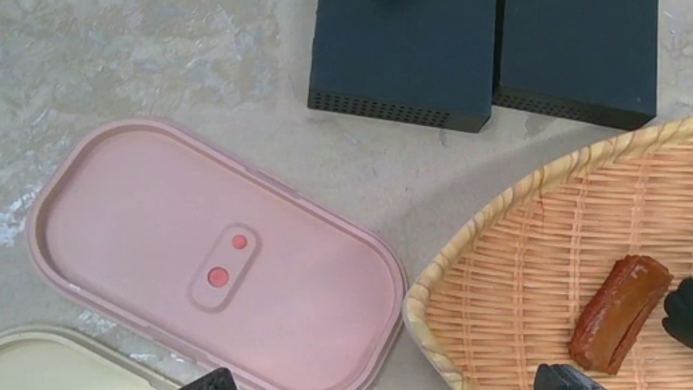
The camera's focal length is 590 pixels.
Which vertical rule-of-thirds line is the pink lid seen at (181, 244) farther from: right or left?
right

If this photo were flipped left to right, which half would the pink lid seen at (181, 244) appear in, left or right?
right

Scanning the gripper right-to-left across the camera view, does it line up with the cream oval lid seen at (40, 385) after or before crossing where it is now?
after

